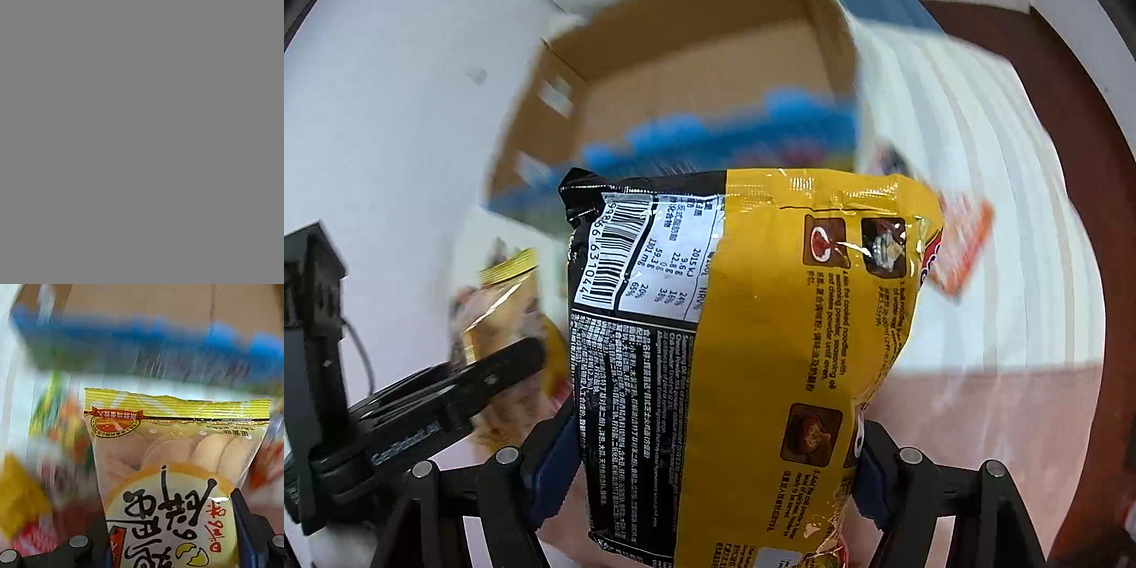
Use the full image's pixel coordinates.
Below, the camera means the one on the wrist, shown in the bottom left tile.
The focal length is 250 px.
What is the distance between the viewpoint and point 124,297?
29.4cm

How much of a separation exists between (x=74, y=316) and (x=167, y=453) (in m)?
0.26

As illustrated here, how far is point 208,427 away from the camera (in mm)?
102

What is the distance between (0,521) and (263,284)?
509 mm

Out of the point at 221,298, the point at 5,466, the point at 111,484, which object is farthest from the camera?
the point at 221,298

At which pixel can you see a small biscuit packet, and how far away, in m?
(172,497), 0.092 m

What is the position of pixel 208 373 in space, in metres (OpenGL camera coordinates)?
(0.069, 0.055, -0.251)

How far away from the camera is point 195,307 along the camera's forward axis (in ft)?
0.99

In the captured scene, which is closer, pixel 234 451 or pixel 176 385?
pixel 234 451

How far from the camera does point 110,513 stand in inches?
3.66

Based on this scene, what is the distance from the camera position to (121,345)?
8.53 inches

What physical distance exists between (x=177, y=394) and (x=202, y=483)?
192 mm

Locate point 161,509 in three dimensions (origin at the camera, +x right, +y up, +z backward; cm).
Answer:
(0.7, -3.2, -9.1)

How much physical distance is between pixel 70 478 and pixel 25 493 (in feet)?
0.19

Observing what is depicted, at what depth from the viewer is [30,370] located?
0.26 metres

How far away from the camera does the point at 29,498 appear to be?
9.76 inches

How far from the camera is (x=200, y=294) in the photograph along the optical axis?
0.31 metres

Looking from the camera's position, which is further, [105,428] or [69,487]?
[69,487]
